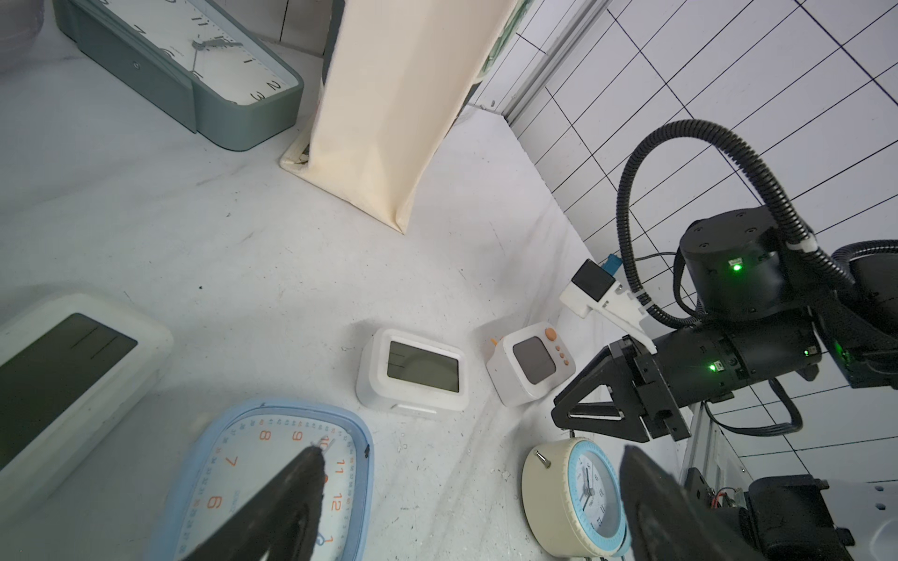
To get the tool pointing straight at the teal clock at (173,47), which way do I go and by how much in metres? Format: JSON Positive means left and down. Answer: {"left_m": 0.22, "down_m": -0.13}
How far ahead, along the approach direction, is the teal clock at (173,47) from the gripper fingers in metres? Format: JSON Answer: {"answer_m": 0.23}
